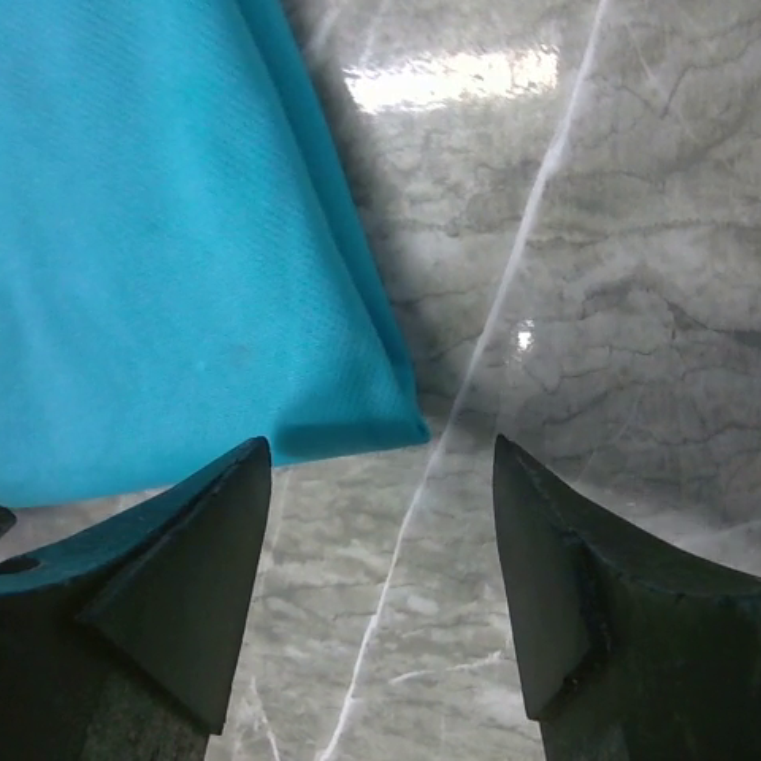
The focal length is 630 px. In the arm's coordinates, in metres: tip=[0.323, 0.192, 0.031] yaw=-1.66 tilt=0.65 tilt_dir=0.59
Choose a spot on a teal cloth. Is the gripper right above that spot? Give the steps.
Teal cloth: at (132, 286)
Spot straight below the gripper: (384, 449)
Gap right in the picture ~ -0.066 m
Gap up in the picture ~ 0.036 m
Picture right, in the arm's axes = (cos(yaw), sin(yaw)) = (cos(-1.66), sin(-1.66)) = (-0.089, -0.996)
Picture up, in the arm's axes = (-sin(yaw), cos(yaw)) = (0.996, -0.089)
Move = gap right * picture right + gap up * picture up = -0.066 * (-0.089, -0.996) + 0.036 * (0.996, -0.089) = (0.042, 0.063) m
New position = tip + move = (0.323, 0.192) + (0.042, 0.063) = (0.365, 0.255) m
Distance to move = sqrt(0.042**2 + 0.063**2) = 0.076 m
Lined up (within 0.02 m)? 0.076 >= 0.02, so no
